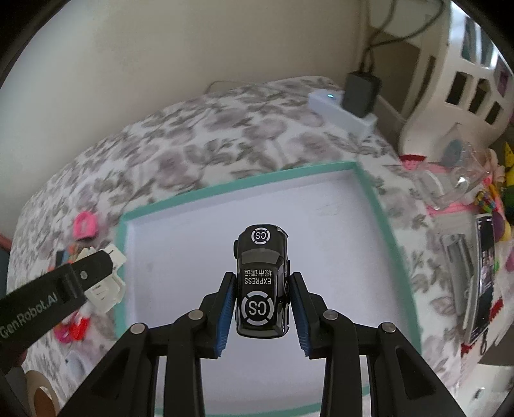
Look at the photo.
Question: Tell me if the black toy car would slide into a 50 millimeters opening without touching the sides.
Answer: Yes.

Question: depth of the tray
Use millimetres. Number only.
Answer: 186

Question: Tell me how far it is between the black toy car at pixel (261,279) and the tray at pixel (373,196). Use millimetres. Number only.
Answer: 158

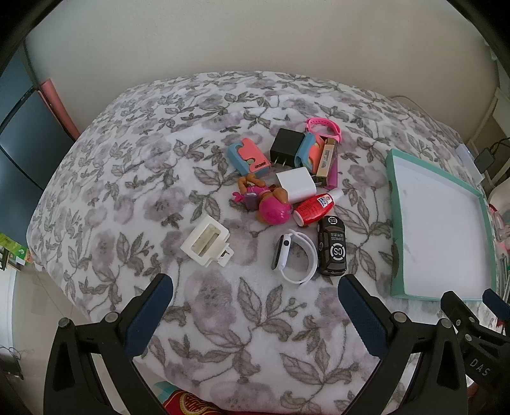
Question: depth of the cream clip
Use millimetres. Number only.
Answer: 219

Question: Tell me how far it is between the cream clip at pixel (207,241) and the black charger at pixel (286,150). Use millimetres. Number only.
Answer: 167

